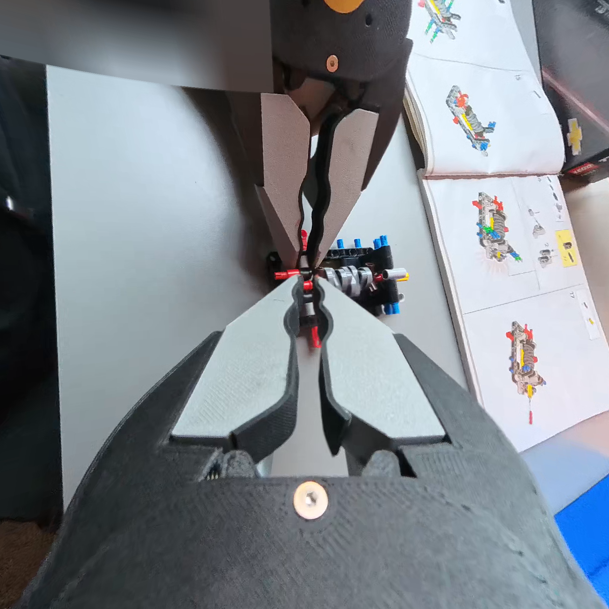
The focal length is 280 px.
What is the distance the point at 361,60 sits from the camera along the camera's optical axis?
0.435 feet

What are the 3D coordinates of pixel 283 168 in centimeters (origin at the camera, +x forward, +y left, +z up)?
(14.9, 1.1, 7.1)

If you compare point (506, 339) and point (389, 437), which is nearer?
point (389, 437)

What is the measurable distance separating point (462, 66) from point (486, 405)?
34.1 cm

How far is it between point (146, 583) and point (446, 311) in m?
0.264

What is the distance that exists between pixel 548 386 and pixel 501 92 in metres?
0.313

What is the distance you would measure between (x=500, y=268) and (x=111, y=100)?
345 mm

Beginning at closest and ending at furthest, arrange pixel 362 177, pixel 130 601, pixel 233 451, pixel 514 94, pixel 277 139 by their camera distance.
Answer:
1. pixel 130 601
2. pixel 233 451
3. pixel 277 139
4. pixel 362 177
5. pixel 514 94

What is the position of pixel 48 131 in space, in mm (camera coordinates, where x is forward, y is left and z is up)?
(180, 160, 108)

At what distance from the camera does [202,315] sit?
0.192 m

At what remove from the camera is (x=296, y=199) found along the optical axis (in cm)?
16.0

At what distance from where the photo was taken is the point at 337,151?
6.07 inches

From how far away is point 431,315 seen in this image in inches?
9.75

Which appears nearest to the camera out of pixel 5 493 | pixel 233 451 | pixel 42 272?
pixel 233 451

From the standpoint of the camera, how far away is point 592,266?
322 millimetres

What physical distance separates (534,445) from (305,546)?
32.1 cm

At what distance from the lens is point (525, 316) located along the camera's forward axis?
0.275 m

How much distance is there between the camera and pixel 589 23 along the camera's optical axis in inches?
11.68

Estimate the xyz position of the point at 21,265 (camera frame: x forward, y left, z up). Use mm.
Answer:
(193, 190, 26)

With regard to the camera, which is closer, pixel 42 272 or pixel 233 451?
pixel 233 451

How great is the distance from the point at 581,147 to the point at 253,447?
43.7cm

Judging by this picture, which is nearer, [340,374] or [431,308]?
[340,374]

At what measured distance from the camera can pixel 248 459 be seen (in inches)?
2.33
